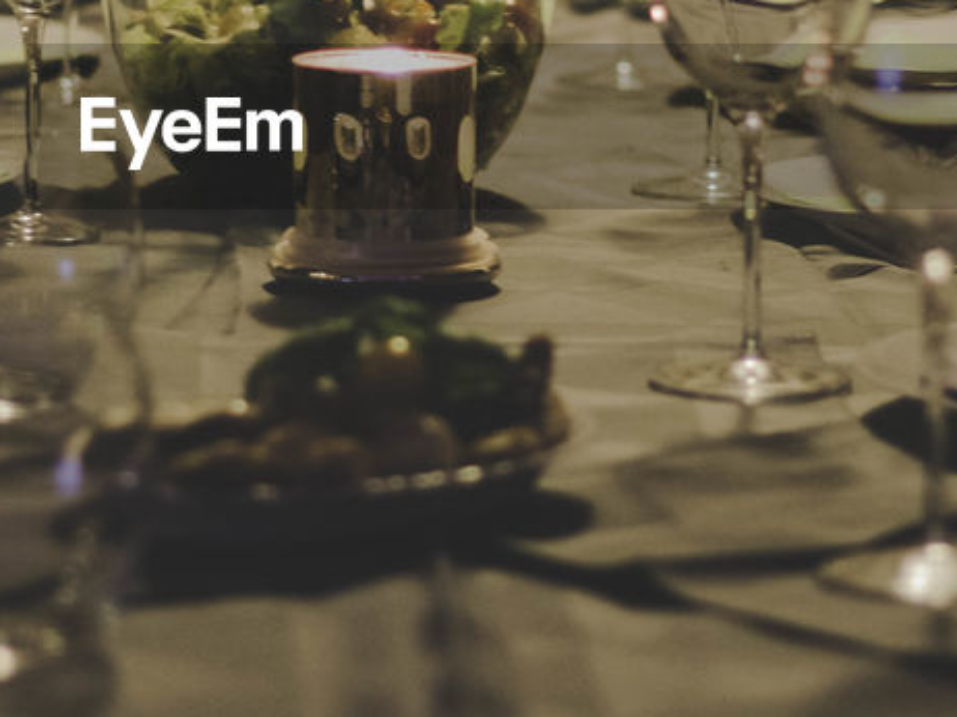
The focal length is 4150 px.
Prompt: I'm wondering how far the small plate of food @ (361, 432) is from the surface at (282, 411). In metres, please.
Response: 0.03m

Prompt: Tell me the distance from the viewpoint to the wine glass @ (935, 148). In metres, please.
Response: 1.39m

Prompt: camera to the surface at (251, 440) distance pls
In metres, please.
Response: 1.38m

Prompt: Measure the surface at (458, 369) to the wine glass @ (935, 148), straight line. In metres, please.
Response: 0.18m

